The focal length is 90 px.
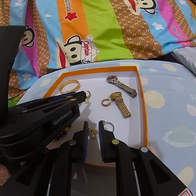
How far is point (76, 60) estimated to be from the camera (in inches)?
15.17

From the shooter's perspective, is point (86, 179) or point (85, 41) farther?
point (85, 41)

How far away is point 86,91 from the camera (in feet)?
0.712

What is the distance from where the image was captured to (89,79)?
253 mm

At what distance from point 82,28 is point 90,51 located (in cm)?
13.1

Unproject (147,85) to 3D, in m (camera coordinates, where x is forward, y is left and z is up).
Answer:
(0.188, -0.112, 0.029)

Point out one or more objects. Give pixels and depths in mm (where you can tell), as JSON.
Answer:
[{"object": "gold ring", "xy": [93, 133]}, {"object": "silver ring", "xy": [108, 125]}, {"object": "light blue spotted cushion", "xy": [176, 105]}, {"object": "box lid", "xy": [144, 105], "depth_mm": 119}]

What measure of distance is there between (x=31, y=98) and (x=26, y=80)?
1.055 feet

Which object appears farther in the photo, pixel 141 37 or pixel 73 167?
pixel 141 37

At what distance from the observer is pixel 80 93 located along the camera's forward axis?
14.8cm

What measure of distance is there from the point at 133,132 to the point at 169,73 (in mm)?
208

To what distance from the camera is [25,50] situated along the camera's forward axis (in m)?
0.416

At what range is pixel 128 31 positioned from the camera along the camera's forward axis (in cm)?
32.3

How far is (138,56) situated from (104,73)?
217 millimetres

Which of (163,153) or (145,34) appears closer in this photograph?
(163,153)

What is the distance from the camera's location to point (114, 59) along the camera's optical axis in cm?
36.4

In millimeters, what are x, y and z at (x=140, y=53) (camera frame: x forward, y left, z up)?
(338, -182, 191)

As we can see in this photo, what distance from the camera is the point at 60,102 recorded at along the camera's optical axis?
0.284 ft
